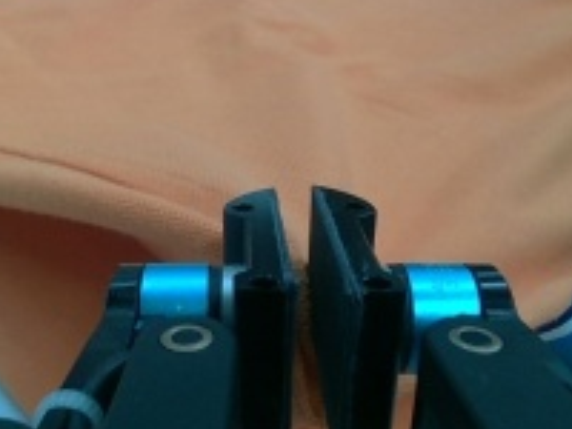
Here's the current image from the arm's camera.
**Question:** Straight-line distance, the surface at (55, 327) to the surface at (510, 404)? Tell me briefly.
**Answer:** That's roughly 0.136m.

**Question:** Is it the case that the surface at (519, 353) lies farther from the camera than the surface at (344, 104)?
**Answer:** no

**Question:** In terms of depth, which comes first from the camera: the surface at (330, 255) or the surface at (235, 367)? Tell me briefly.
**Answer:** The surface at (235, 367) is closer to the camera.

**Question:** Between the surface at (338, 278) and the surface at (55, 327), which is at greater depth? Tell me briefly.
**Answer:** The more distant is the surface at (55, 327).

